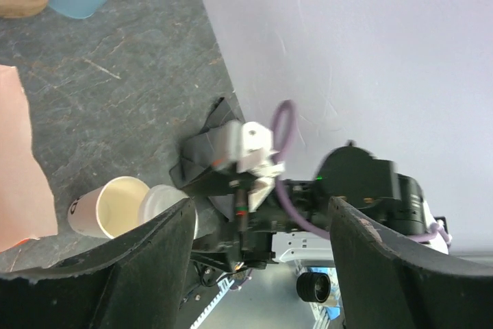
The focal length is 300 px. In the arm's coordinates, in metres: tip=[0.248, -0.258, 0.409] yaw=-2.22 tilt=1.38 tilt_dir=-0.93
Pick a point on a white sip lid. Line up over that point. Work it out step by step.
White sip lid: at (163, 195)
Where the gripper would land: (0, 245)
Gap right in the picture ≈ 0.099 m
Gap up in the picture ≈ 0.056 m
Picture right, in the arm's axes = (cos(yaw), sin(yaw)) = (cos(-2.22), sin(-2.22)) = (-0.605, -0.797)
Picture up, in the arm's axes = (-sin(yaw), cos(yaw)) = (0.797, -0.605)
Move = gap right × picture right + gap up × picture up = 0.099 × (-0.605, -0.797) + 0.056 × (0.797, -0.605) = (-0.015, -0.113) m
New position = tip + move = (0.248, -0.258) + (-0.015, -0.113) = (0.233, -0.371) m
Length of the move = √((-0.015)² + (-0.113)²) = 0.114 m
Lined up to begin with (within 0.02 m)? 0.114 ≥ 0.02, so no
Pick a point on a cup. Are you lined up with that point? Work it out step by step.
Cup: at (103, 212)
Where the gripper would land: (0, 245)
Gap right in the picture ≈ 0.063 m
Gap up in the picture ≈ 0.038 m
Picture right, in the arm's axes = (cos(yaw), sin(yaw)) = (cos(-2.22), sin(-2.22)) = (-0.605, -0.797)
Picture up, in the arm's axes = (-sin(yaw), cos(yaw)) = (0.797, -0.605)
Move = gap right × picture right + gap up × picture up = 0.063 × (-0.605, -0.797) + 0.038 × (0.797, -0.605) = (-0.008, -0.073) m
New position = tip + move = (0.248, -0.258) + (-0.008, -0.073) = (0.240, -0.331) m
Length of the move = √((-0.008)² + (-0.073)²) = 0.073 m
Lined up (within 0.02 m)? 0.073 ≥ 0.02, so no
